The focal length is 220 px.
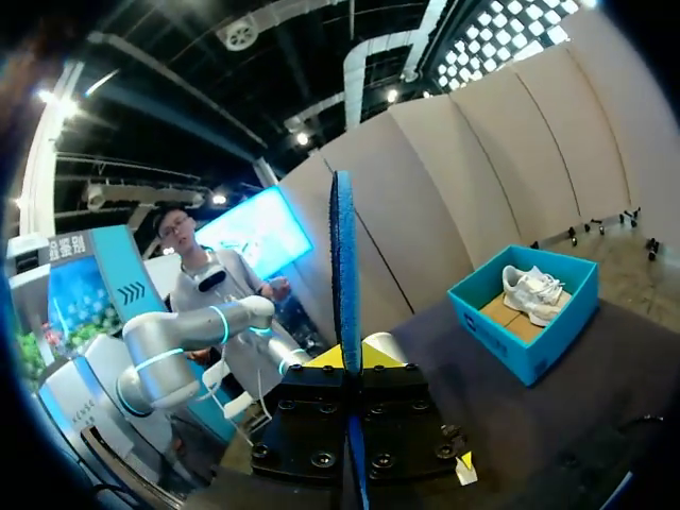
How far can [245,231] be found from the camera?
1646 mm

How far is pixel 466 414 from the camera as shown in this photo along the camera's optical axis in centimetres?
37.0

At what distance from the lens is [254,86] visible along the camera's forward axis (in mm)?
3122

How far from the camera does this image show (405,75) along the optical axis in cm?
440.8

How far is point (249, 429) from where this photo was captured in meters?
1.671

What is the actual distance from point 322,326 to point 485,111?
2.718 m

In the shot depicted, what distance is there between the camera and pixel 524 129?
1.385m

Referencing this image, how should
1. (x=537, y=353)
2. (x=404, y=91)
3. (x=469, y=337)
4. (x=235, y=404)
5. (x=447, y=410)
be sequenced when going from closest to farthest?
(x=537, y=353)
(x=447, y=410)
(x=469, y=337)
(x=235, y=404)
(x=404, y=91)

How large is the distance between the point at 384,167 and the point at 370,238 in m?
0.608

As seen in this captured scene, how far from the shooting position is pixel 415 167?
1618mm

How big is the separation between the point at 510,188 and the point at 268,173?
18.436 ft

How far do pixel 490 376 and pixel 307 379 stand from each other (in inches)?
21.56

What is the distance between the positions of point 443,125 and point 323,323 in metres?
2.210

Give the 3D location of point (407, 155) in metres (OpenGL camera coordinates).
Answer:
(0.415, 0.840, -1.603)

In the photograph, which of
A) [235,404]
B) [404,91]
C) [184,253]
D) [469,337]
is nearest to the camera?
[469,337]

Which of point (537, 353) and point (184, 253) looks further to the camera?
point (184, 253)

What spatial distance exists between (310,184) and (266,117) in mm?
4114

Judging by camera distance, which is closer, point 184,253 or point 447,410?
point 447,410

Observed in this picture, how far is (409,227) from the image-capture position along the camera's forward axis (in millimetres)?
1788

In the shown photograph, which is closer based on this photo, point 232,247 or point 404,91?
point 232,247

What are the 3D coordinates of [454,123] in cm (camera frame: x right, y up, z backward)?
(90.8, 126.2, -162.3)

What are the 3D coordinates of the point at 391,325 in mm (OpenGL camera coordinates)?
(359, -631, -2125)

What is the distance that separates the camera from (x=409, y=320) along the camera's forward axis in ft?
2.953
